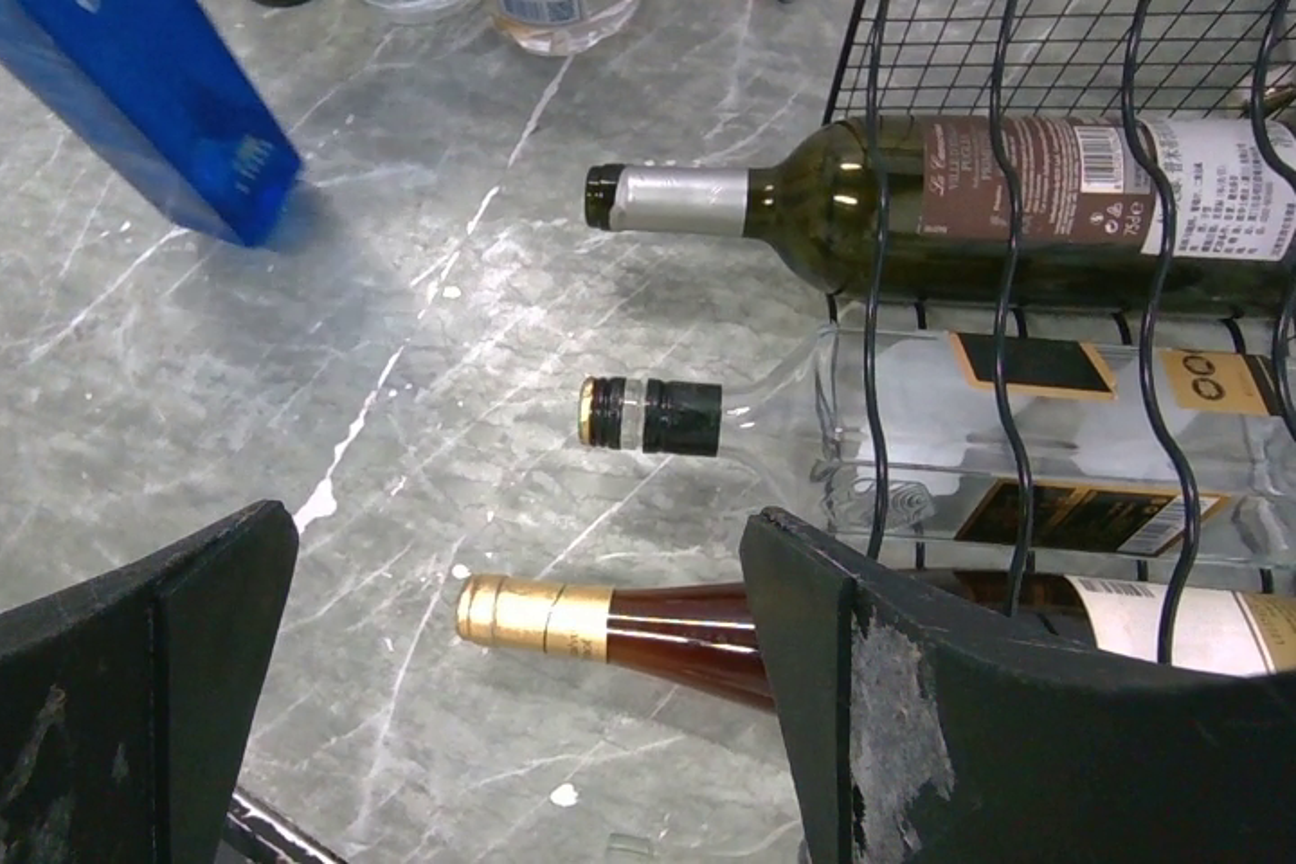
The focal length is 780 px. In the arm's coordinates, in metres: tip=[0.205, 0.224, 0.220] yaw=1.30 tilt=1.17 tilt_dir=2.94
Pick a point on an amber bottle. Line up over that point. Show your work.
Amber bottle: pixel (670, 634)
Spot straight below the gripper: (605, 596)
Error right in the picture: about 0.025 m
Error up in the picture: about -0.015 m
Picture right, in the arm's axes = (cos(yaw), sin(yaw)) = (cos(1.30), sin(1.30)) = (0.267, 0.964)
Picture up, in the arm's axes = (-sin(yaw), cos(yaw)) = (-0.964, 0.267)
Move = error right * picture right + error up * picture up = 0.025 * (0.267, 0.964) + (-0.015) * (-0.964, 0.267) = (0.021, 0.020) m
New position = tip + move = (0.205, 0.224) + (0.021, 0.020) = (0.226, 0.244) m
Length of the move = sqrt(0.021^2 + 0.020^2) = 0.029 m
Lined up before moving (within 0.02 m)? 0.029 >= 0.02, so no
